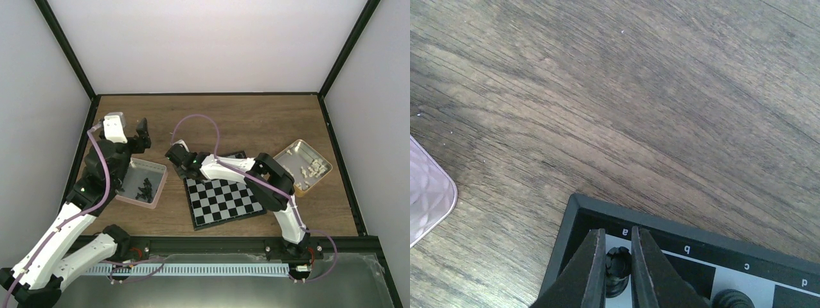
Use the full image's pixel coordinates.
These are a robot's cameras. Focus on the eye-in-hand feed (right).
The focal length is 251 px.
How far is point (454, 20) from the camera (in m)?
0.145
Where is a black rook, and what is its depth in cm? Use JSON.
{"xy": [618, 269], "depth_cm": 11.2}
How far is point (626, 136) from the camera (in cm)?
14.5
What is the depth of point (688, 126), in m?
0.152
